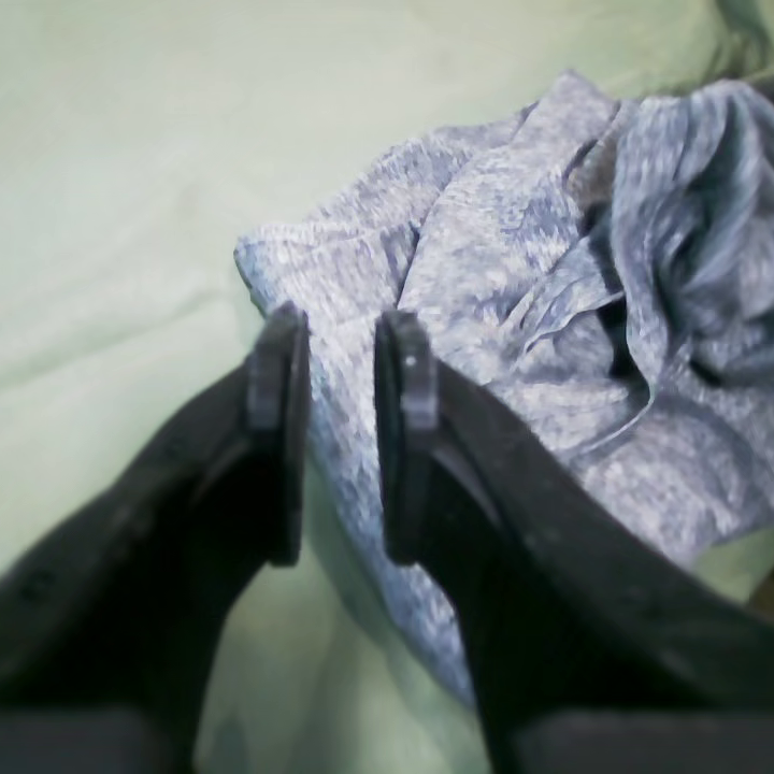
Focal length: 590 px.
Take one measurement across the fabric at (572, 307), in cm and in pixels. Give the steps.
True span ≈ 19.8 cm
Edges: (473, 127), (705, 547)
Span in pixels = √((705 − 473)² + (547 − 127)²) = 480 px
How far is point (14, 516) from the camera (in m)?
0.17
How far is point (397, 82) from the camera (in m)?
0.27
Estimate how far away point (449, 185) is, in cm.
24.1
